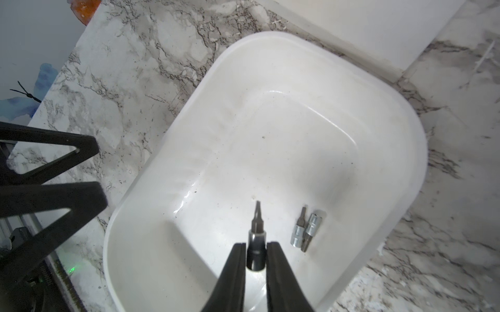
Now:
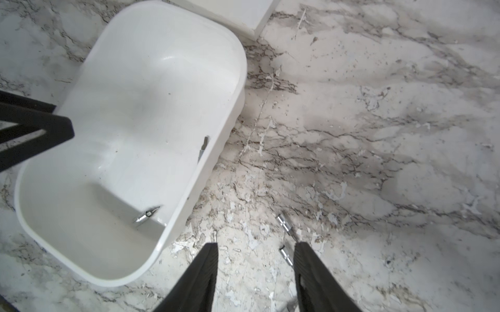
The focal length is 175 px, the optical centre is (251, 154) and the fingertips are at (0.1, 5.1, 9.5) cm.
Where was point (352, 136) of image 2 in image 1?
out of view
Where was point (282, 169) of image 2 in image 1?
[414, 286]
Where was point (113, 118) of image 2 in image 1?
[198, 155]
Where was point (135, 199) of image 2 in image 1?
[209, 254]
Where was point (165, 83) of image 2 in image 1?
[259, 122]
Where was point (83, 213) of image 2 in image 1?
[159, 258]
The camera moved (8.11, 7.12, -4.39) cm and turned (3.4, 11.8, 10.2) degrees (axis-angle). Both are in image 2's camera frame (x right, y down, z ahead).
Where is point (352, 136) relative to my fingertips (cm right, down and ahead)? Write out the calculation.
In image 1: out of view, so can't triangulate
Depth ≈ 20.6 cm
Right of the camera ≈ 12.0 cm
Down from the camera ≈ -2.0 cm
Offset = (right, down, depth) - fingertips = (12.0, -2.0, 20.6) - (0.1, 5.1, 9.5) = (11.9, -7.1, 11.1) cm
Is that point where the fingertips would close? no
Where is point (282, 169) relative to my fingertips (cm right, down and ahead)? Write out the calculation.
In image 1: (414, 286)
Lens distortion: small
Without the rotation = (414, 286) rotated by (-3.4, -11.8, -10.2) degrees = (379, 255)
Disparity in x = 379 - 282 = 97 px
Pixels from centre = 379 - 251 = 128 px
Depth = (focal length * move right - pixels from centre * move ahead) / disparity = (175 * 8.11 - 128 * (-4.39)) / 97 = (1419.25 - (-561.92)) / 97 = 1981.17 / 97 = 20.4 cm
Right of the camera ≈ 3.7 cm
Down from the camera ≈ 1.6 cm
Offset = (right, down, depth) - fingertips = (3.7, 1.6, 20.4) - (0.1, 5.1, 9.5) = (3.6, -3.5, 10.9) cm
Is that point where the fingertips would close? no
